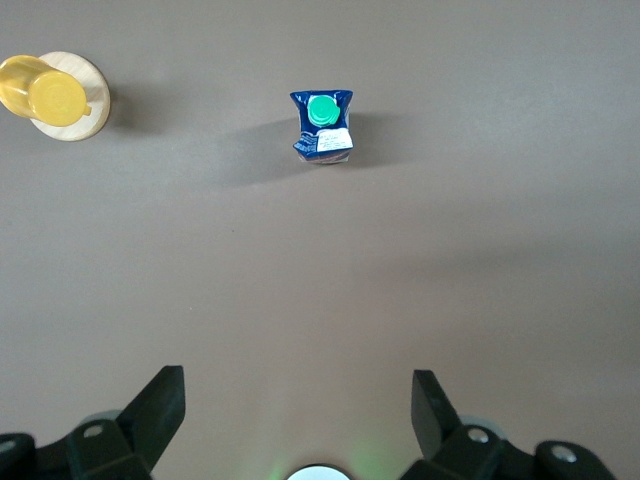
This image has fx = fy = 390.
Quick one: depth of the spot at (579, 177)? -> Approximately 0.622 m.
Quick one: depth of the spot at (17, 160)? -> Approximately 0.617 m.
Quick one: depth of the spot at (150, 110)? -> Approximately 0.604 m.
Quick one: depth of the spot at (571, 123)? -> Approximately 0.608 m.
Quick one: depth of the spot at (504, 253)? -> Approximately 0.644 m.
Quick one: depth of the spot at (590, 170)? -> Approximately 0.620 m.
